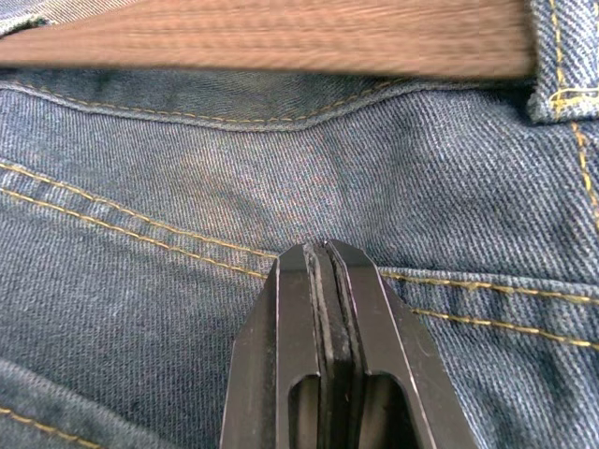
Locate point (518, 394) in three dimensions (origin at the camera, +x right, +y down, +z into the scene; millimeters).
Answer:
(43, 35, 73)

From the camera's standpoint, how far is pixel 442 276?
0.274ft

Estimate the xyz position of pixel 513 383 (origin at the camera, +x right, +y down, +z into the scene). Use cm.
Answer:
(4.3, 3.3, 7.4)

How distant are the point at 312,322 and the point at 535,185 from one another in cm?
5.7

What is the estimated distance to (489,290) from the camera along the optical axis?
0.08m

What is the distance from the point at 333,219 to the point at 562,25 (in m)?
0.07

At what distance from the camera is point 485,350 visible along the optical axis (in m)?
0.08

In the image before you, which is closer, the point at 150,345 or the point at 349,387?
the point at 349,387

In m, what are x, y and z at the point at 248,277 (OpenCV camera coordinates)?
(-0.014, 0.015, 0.099)

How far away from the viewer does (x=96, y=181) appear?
0.374 ft

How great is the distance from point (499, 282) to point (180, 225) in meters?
0.08

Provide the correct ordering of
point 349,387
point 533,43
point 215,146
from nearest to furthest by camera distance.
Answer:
point 349,387
point 533,43
point 215,146

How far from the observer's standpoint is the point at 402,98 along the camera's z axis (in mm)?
94

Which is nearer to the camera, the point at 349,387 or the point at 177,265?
the point at 349,387

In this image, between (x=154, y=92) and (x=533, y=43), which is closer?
(x=533, y=43)

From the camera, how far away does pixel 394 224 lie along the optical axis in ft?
0.31

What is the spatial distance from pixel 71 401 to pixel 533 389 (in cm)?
10.1

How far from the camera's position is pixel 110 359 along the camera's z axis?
0.09 meters

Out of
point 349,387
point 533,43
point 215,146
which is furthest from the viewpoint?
point 215,146

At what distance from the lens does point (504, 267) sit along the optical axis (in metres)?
0.08

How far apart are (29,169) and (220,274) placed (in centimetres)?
7.2

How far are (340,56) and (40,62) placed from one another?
0.306 ft

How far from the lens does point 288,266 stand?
7.6 cm
